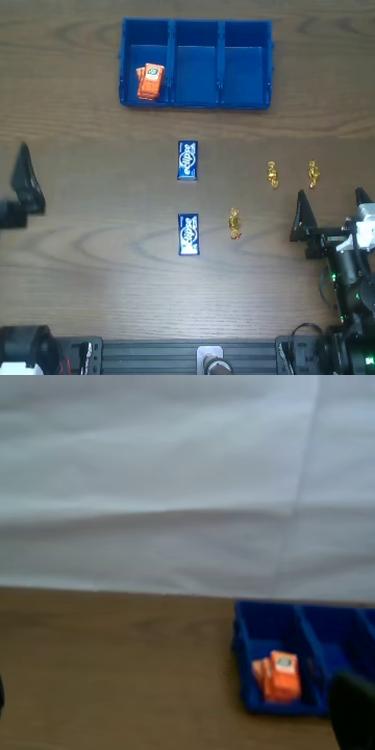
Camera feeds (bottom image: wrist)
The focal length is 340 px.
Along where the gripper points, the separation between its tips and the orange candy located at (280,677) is 28.2 centimeters.
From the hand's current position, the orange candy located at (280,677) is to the right.
